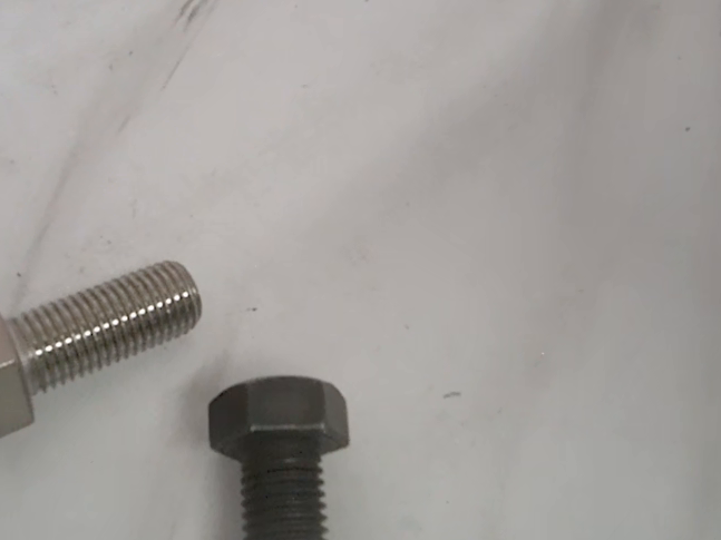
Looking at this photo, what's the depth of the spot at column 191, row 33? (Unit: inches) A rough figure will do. 8 inches
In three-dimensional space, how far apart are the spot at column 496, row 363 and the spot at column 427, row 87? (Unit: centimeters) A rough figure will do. 8 centimeters
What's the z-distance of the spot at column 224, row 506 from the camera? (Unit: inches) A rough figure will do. 6 inches
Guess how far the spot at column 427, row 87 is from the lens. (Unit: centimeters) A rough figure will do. 22 centimeters
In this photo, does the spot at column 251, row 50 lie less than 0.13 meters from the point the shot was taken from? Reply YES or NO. NO
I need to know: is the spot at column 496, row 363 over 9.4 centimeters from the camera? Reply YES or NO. YES
